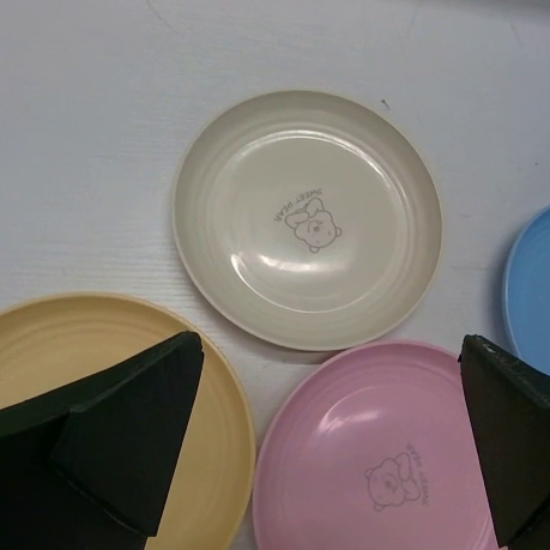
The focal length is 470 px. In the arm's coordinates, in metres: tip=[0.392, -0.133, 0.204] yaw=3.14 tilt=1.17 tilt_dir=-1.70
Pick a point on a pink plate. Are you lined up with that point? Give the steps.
Pink plate: at (369, 485)
Going straight down, the gripper lands at: (261, 386)
Error right in the image ≈ 0.077 m
Error up in the image ≈ -0.067 m
Image right, in the arm's axes = (cos(yaw), sin(yaw)) = (cos(3.14), sin(3.14)) = (-1.000, 0.002)
Image up, in the arm's axes = (-sin(yaw), cos(yaw)) = (-0.002, -1.000)
Move = error right · image right + error up · image up = 0.077 · (-1.000, 0.002) + (-0.067) · (-0.002, -1.000) = (-0.077, 0.067) m
New position = tip + move = (0.392, -0.133) + (-0.077, 0.067) = (0.315, -0.066) m
Length of the move = √((-0.077)² + 0.067²) = 0.102 m
Lined up (within 0.02 m)? 0.102 ≥ 0.02, so no
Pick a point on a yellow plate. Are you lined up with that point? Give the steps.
Yellow plate: at (34, 348)
Going straight down, the gripper lands at: (261, 386)
Error right in the image ≈ -0.142 m
Error up in the image ≈ 0.019 m
Image right, in the arm's axes = (cos(yaw), sin(yaw)) = (cos(3.14), sin(3.14)) = (-1.000, 0.002)
Image up, in the arm's axes = (-sin(yaw), cos(yaw)) = (-0.002, -1.000)
Move = error right · image right + error up · image up = -0.142 · (-1.000, 0.002) + 0.019 · (-0.002, -1.000) = (0.142, -0.019) m
New position = tip + move = (0.392, -0.133) + (0.142, -0.019) = (0.534, -0.152) m
Length of the move = √(0.142² + (-0.019)²) = 0.143 m
Lined up (within 0.02 m)? 0.143 ≥ 0.02, so no
